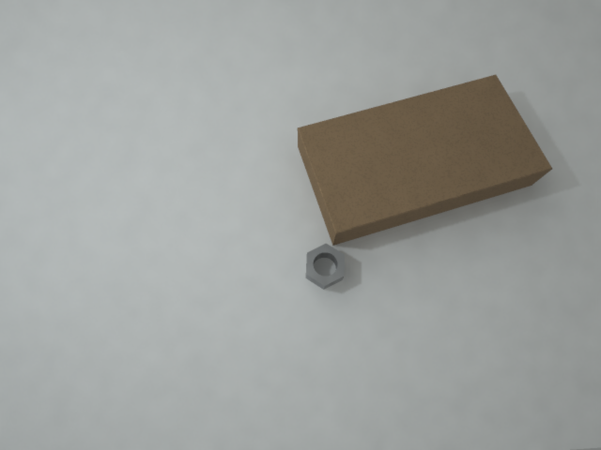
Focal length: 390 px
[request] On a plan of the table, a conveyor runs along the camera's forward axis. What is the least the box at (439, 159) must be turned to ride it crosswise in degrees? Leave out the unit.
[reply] 17
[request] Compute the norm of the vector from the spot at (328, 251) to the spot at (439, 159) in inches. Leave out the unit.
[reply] 5.0
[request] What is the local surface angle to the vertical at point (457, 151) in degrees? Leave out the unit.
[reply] 90
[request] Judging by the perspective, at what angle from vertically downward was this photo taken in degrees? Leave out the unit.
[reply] 20
